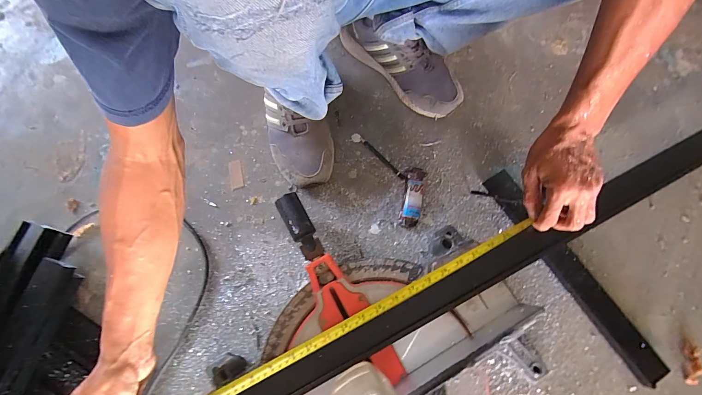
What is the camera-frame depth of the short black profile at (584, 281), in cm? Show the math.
Edge pixels: (494, 175), (658, 381)
Physical size across the line of sight ~ 43.3 cm
Size in the image = sqrt((658 - 494)**2 + (381 - 175)**2) = 263 px
Focal length ~ 310 px
Depth = focal length * physical size / size in the image = 310 * 43.3 / 263 = 51.0 cm
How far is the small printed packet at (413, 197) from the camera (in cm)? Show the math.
Edge pixels: (415, 167), (406, 228)
Physical size across the line of sight ~ 10.9 cm
Size in the image = sqrt((415 - 406)**2 + (228 - 167)**2) = 62 px
Depth = focal length * physical size / size in the image = 310 * 10.9 / 62 = 54.5 cm
